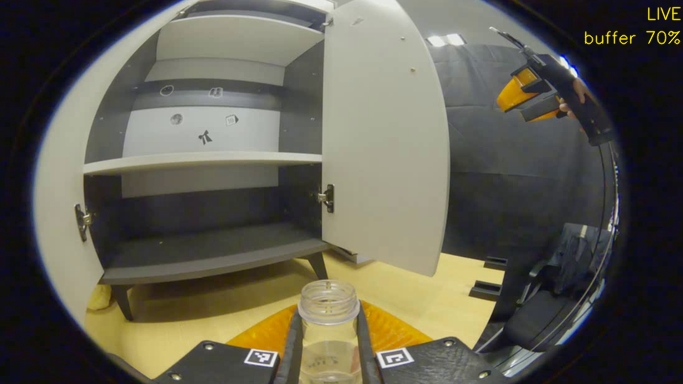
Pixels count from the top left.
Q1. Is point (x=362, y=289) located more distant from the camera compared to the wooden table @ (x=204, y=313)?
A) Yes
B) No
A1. A

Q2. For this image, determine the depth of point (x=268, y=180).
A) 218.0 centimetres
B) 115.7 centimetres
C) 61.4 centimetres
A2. C

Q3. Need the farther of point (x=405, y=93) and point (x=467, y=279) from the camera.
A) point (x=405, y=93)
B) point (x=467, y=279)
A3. B

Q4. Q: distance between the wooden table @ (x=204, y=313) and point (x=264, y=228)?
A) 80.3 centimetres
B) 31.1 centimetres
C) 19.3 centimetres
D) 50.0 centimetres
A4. B

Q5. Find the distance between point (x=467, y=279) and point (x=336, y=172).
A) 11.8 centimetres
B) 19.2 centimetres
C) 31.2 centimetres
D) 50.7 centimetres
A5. D

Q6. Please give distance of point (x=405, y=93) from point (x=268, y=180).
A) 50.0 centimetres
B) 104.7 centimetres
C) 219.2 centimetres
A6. A

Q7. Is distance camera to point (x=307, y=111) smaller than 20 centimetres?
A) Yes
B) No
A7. B

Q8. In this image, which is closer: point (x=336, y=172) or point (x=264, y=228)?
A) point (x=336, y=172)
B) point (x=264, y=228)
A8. A

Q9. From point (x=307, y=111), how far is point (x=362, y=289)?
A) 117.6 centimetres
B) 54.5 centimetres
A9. B

